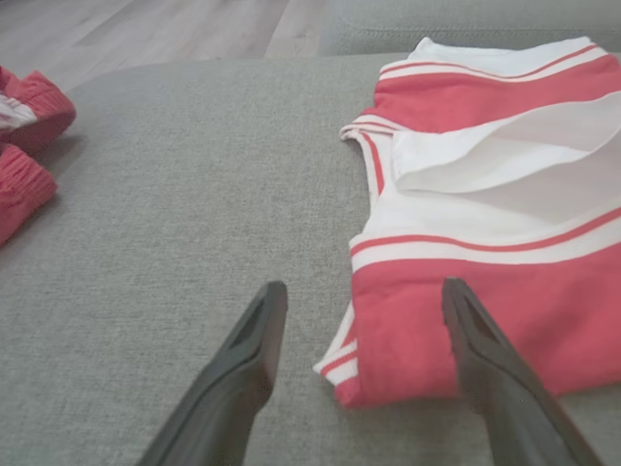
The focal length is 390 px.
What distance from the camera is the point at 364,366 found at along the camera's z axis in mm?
114

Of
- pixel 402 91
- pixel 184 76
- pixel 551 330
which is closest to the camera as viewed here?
pixel 551 330

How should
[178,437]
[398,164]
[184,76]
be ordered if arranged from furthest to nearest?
1. [184,76]
2. [398,164]
3. [178,437]

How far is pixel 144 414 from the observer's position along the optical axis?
13.7 cm

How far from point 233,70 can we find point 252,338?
0.306m

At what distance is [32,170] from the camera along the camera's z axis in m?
0.215

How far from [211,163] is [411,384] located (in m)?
0.171

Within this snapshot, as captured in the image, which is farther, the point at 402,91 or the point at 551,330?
the point at 402,91

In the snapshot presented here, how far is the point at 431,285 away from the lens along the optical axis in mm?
132

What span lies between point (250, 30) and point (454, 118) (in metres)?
1.471

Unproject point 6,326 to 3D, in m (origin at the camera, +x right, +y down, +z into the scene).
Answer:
(-0.125, 0.039, 0.173)

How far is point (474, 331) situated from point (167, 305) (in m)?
0.128

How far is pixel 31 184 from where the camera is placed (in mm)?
214

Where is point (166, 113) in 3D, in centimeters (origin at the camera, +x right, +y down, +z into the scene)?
(-9.9, -8.3, 29.2)

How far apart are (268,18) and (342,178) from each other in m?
1.593

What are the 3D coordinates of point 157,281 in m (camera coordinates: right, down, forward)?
(-0.065, 0.021, 0.176)

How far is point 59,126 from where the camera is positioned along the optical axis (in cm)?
27.3

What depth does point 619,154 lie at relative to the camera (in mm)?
143

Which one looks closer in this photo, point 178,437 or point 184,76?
point 178,437

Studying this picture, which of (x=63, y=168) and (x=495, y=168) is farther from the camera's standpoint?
(x=63, y=168)

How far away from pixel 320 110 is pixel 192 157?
3.40 inches

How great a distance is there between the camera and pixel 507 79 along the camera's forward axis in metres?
0.255

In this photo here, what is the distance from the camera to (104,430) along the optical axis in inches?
5.35
